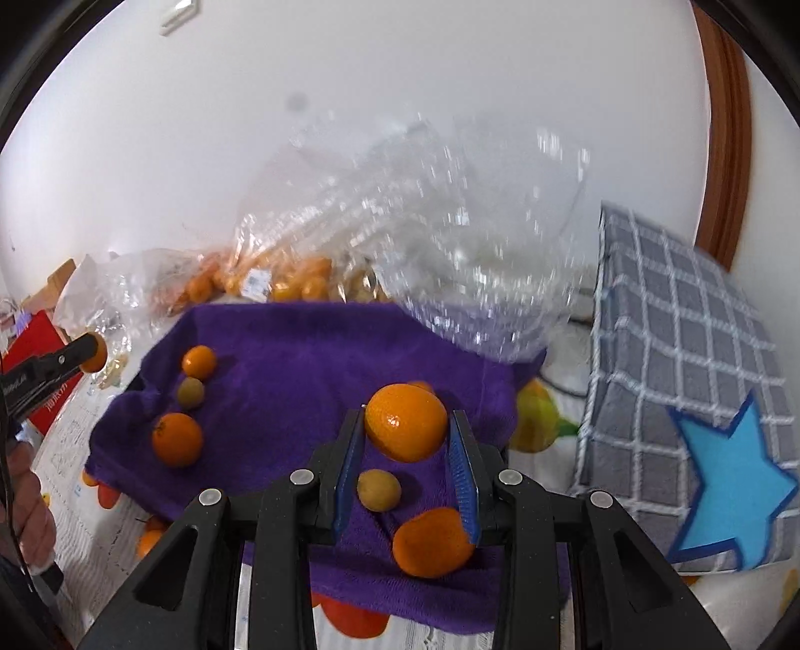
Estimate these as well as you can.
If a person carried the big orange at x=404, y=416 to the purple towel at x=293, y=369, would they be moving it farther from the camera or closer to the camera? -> Farther.
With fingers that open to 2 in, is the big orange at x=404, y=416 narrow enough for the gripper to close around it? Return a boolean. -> True
